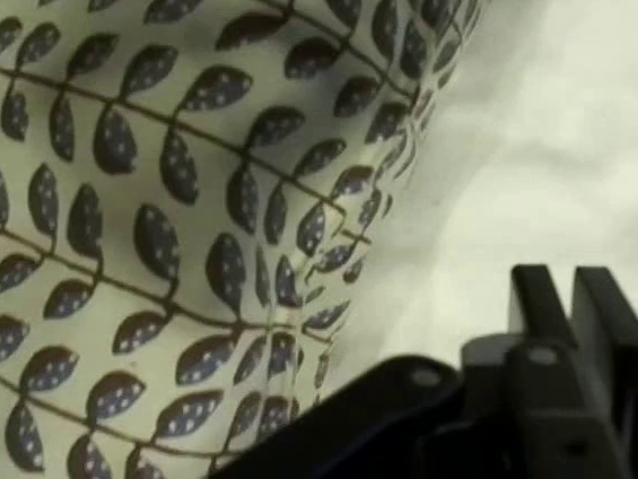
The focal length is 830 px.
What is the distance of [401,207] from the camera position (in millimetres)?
371

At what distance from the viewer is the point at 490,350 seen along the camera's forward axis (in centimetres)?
13.8

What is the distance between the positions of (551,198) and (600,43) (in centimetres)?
6.7

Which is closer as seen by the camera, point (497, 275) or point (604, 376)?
point (604, 376)

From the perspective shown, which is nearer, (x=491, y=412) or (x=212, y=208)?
(x=491, y=412)

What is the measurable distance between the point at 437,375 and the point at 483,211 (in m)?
0.247

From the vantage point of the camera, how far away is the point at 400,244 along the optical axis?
0.372m

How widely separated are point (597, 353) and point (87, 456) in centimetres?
13.2

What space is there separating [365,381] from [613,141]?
0.249 m

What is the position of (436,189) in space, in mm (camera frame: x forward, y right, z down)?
(364, 52, -22)

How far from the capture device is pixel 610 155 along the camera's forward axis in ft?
1.095

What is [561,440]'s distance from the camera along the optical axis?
0.096 meters

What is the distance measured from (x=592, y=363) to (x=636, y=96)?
20.6 cm

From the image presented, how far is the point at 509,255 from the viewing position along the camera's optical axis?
0.358 metres

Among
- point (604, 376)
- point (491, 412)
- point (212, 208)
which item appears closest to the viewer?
point (491, 412)

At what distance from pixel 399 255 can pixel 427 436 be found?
26.0 cm

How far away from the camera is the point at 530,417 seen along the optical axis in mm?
102

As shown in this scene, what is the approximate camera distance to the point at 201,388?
21.4 centimetres

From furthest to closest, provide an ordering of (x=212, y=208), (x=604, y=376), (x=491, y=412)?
(x=212, y=208), (x=604, y=376), (x=491, y=412)

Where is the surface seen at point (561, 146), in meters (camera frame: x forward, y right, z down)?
(0.341, 0.103, -0.039)

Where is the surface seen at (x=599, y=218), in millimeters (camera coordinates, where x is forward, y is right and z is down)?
(340, 119, -9)

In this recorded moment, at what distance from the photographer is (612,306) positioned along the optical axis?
0.475 ft
